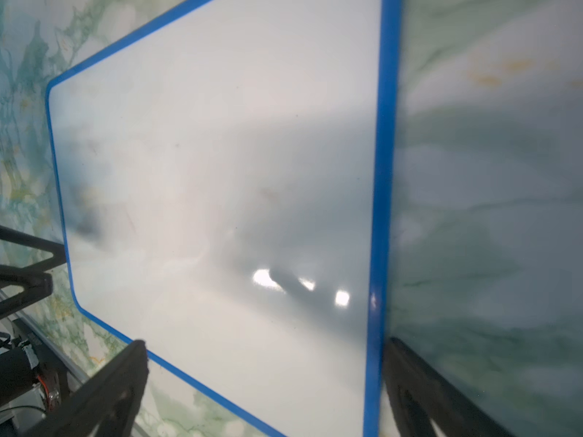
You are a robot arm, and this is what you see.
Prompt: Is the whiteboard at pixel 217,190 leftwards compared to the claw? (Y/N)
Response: Y.

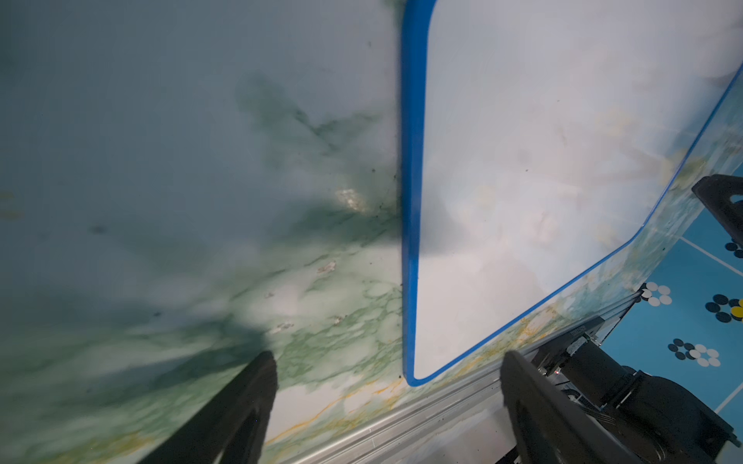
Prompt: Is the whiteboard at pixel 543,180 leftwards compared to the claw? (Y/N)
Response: N.

